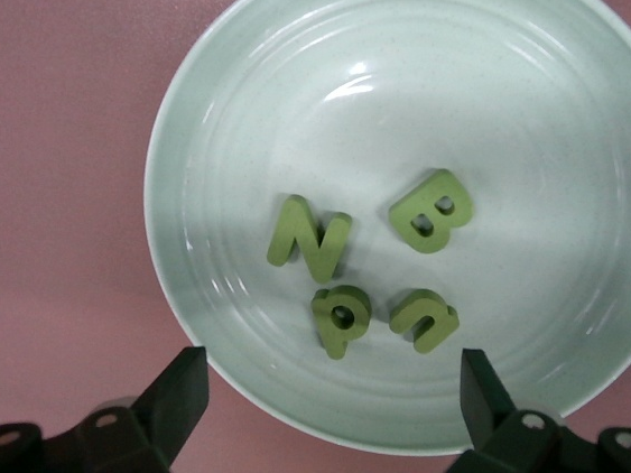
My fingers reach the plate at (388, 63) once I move 2 cm to the right, 12 cm up and 1 cm forward.
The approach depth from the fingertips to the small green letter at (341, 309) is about 3 cm.
